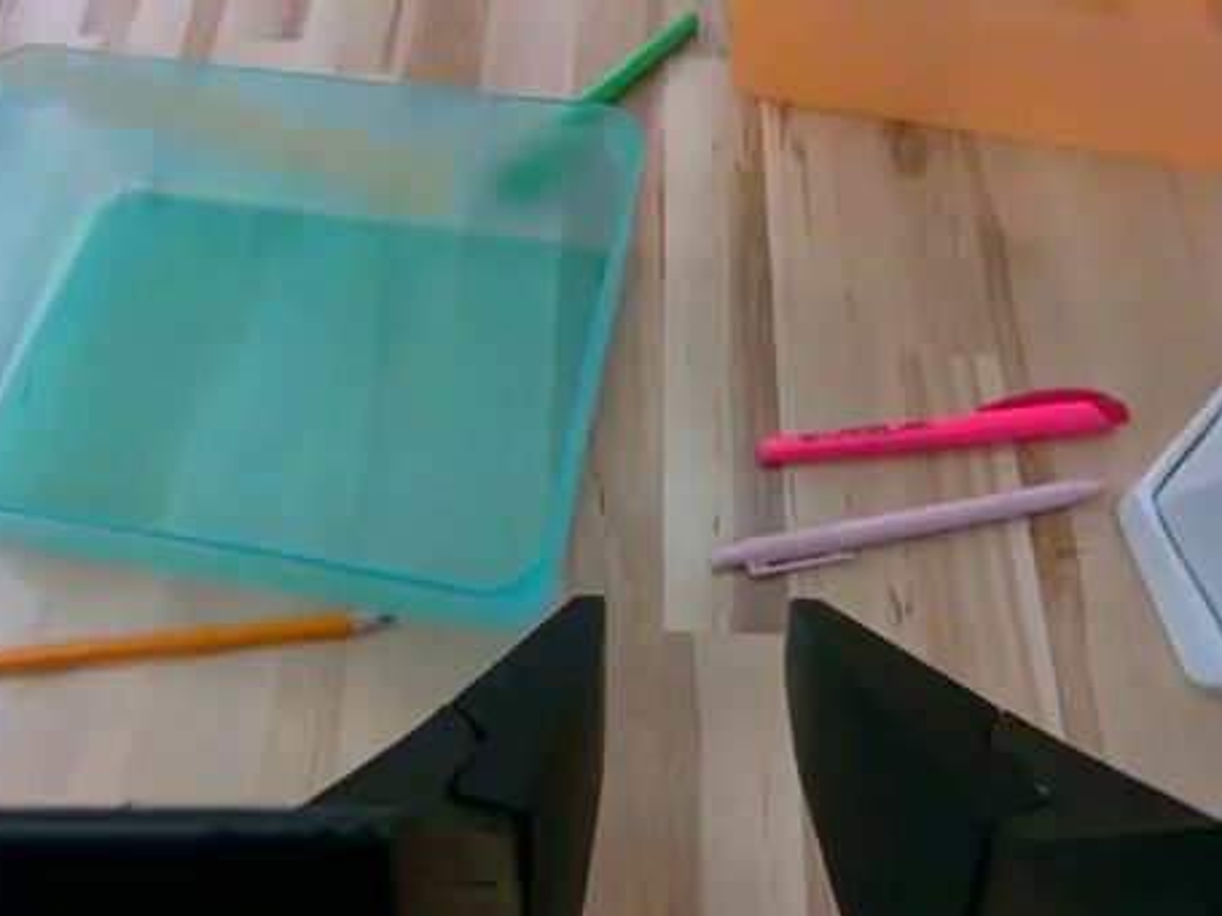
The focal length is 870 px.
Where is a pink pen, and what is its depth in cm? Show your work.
Pixel: (1046, 415)
Opposite edges: (760, 446), (1126, 405)
Span in pixels = sqrt((1126 - 760)^2 + (446 - 405)^2) = 368 px
Physical span ≈ 13.7 cm
Depth = focal length * physical span / span in pixels = 870 * 13.7 / 368 = 32.4 cm
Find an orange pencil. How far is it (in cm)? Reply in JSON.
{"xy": [84, 654], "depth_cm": 29.9}
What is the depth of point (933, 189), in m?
0.377
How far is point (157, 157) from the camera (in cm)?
37.5
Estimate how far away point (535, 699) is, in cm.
7.7
